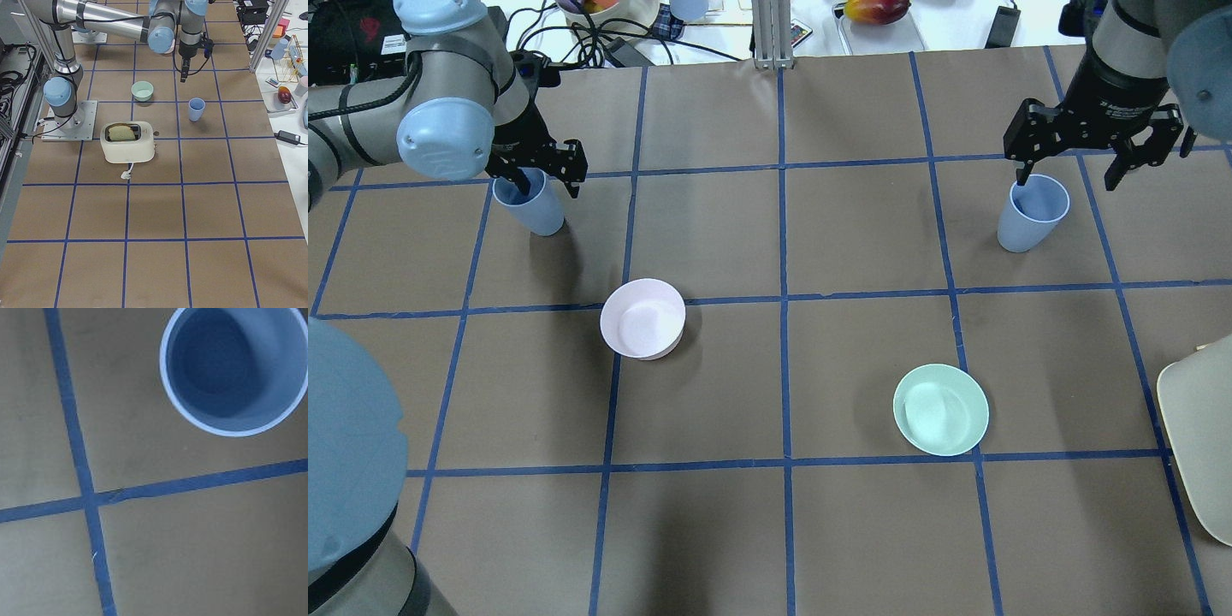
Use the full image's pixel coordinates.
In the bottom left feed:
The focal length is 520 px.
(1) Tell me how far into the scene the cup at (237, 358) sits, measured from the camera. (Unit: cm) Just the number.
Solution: 36.2
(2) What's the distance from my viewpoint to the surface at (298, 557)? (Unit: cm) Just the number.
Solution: 39.2
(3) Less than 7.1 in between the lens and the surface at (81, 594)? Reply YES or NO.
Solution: NO.
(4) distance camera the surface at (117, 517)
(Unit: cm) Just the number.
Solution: 38.8
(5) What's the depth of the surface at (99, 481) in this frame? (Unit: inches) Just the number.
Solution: 15.1
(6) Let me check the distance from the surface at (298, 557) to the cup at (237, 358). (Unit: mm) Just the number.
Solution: 157
